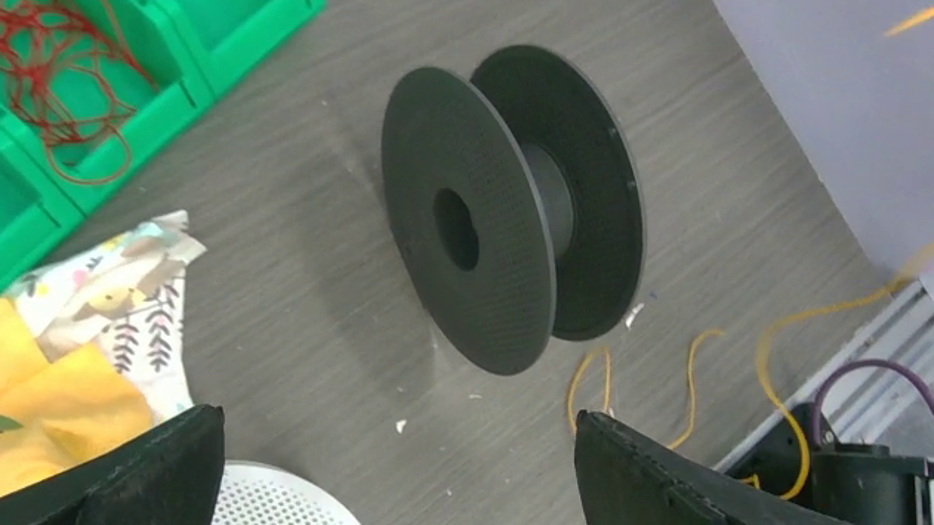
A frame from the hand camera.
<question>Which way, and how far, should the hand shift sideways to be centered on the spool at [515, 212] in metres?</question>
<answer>That's 0.059 m right.</answer>
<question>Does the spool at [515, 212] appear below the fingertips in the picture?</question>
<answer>No.</answer>
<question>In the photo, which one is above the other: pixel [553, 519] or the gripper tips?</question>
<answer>In the photo, the gripper tips are above pixel [553, 519].</answer>
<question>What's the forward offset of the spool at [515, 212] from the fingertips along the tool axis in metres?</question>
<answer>0.186 m more.</answer>
